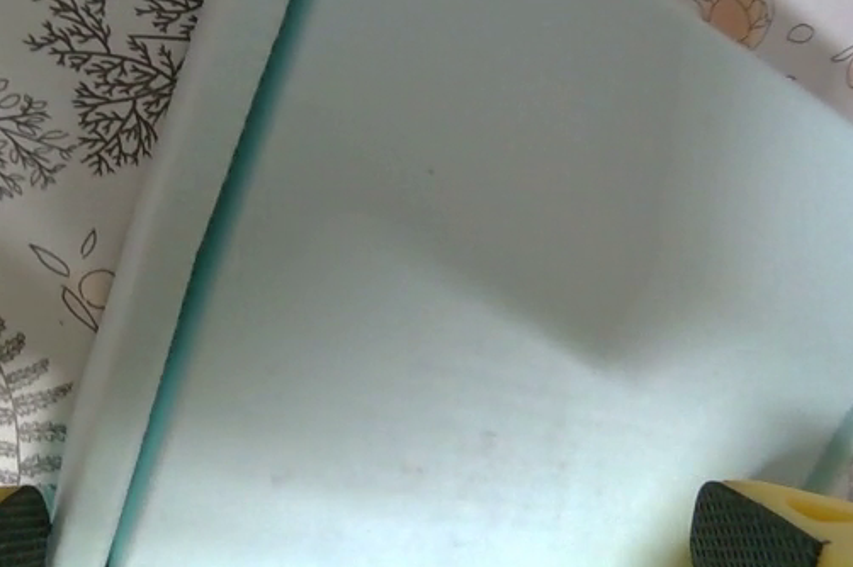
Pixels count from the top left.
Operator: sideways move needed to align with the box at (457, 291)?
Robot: Just about 1.2 centimetres right.
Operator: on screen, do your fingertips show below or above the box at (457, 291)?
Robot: The fingertips appear below the box at (457, 291) in the image.
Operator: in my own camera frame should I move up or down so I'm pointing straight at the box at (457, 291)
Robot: It's up.
